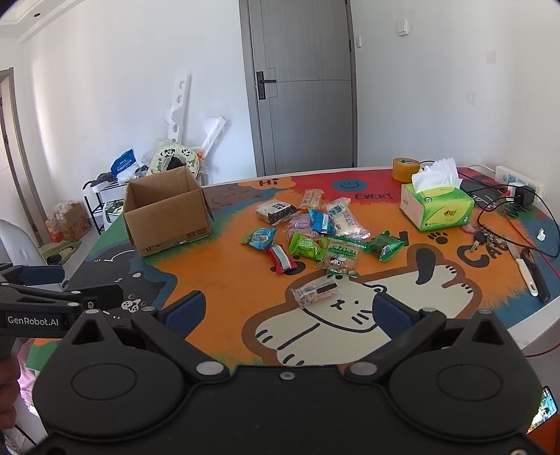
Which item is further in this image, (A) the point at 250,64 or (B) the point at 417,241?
(A) the point at 250,64

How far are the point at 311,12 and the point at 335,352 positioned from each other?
2.21 metres

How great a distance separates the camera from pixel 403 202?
497mm

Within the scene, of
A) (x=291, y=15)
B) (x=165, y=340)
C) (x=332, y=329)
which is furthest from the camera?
(x=291, y=15)

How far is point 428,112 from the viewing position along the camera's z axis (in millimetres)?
1009

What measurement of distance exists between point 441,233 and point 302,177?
404 millimetres

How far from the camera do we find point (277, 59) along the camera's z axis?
1.69 m

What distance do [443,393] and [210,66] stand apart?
2.16 meters

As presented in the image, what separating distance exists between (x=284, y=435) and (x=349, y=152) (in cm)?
227.8

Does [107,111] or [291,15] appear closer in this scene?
[291,15]

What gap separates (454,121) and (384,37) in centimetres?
80.2

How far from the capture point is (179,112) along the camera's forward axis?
168.6 centimetres

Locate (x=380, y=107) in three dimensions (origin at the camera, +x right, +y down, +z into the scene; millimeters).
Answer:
(613, -815, 1517)

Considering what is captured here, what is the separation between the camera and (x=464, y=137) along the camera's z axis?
0.81m

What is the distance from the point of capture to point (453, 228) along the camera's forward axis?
0.45 meters

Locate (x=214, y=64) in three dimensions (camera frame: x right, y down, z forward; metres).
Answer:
(-0.556, -1.269, 1.648)

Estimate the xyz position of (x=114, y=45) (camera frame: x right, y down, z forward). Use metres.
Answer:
(-1.429, -1.529, 1.384)

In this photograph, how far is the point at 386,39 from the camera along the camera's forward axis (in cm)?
116.0

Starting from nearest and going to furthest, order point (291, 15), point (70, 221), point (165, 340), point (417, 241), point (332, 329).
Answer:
point (165, 340)
point (332, 329)
point (417, 241)
point (291, 15)
point (70, 221)

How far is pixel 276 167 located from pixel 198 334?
1.96 m

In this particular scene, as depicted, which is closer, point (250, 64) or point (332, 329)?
point (332, 329)

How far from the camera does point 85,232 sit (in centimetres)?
206.9

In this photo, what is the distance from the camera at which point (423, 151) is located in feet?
3.73
